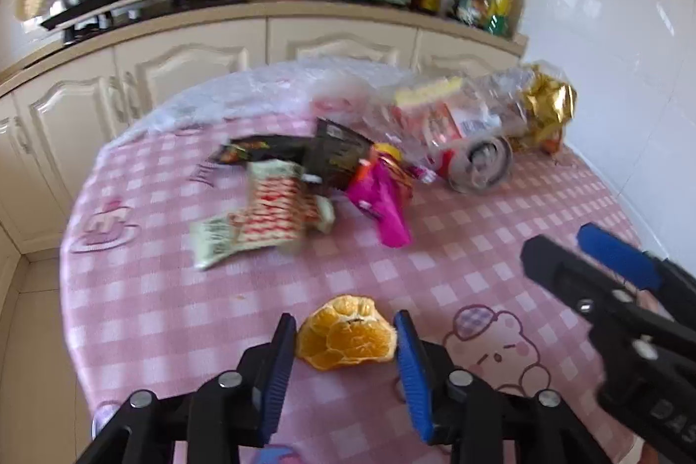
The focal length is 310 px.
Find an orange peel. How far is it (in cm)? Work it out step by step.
Location: (348, 338)
Endpoints: (339, 295), (349, 366)
Size in pixels = √((349 - 339)² + (366 - 295)²) = 72 px
Actual size ≈ 3.0 cm
Distance = focal length · actual size / size in pixels = 310 · 3.0 / 72 = 12.9 cm
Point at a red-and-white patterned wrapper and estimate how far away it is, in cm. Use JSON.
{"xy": [276, 209], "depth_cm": 15.9}
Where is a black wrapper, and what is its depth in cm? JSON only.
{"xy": [290, 148], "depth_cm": 20.7}
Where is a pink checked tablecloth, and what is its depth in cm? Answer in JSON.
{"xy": [152, 299], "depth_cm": 12.9}
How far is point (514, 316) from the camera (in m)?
0.145
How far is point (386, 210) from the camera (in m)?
0.152
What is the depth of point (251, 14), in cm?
55.1
